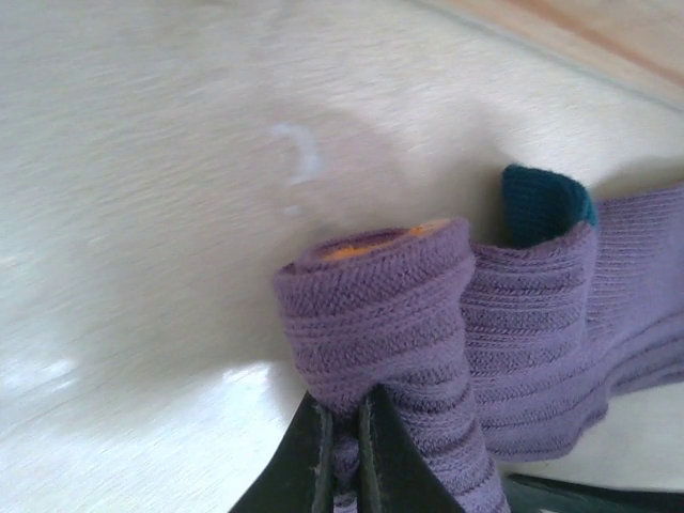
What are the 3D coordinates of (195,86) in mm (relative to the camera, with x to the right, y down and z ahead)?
(-30, -35, 87)

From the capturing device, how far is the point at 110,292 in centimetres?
9.1

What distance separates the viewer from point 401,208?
11.1 cm

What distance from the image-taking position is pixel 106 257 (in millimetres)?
89

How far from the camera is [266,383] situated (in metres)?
0.11

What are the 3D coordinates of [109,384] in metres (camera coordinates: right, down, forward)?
(-0.053, 0.030, 0.095)

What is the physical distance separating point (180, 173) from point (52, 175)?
0.02 metres

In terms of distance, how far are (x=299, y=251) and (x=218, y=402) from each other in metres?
0.04

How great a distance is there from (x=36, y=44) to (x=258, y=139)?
43 millimetres

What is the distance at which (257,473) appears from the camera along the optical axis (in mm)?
115

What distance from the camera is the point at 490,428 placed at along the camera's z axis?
12.3 centimetres

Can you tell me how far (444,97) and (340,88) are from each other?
0.03 m

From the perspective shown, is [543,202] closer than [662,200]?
Yes

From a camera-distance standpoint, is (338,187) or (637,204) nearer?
(338,187)

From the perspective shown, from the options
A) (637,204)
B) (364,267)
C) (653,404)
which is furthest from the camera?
(653,404)

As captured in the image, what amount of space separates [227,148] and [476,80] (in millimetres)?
67

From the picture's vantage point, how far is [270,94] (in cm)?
9.3

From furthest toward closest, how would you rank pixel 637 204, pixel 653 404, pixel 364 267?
1. pixel 653 404
2. pixel 637 204
3. pixel 364 267

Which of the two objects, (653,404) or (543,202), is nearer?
(543,202)

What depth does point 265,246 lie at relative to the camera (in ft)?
0.33

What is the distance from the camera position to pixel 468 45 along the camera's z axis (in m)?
0.11

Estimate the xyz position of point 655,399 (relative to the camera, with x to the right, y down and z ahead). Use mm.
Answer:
(137, 63, 178)

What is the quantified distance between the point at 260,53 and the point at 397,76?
34 millimetres
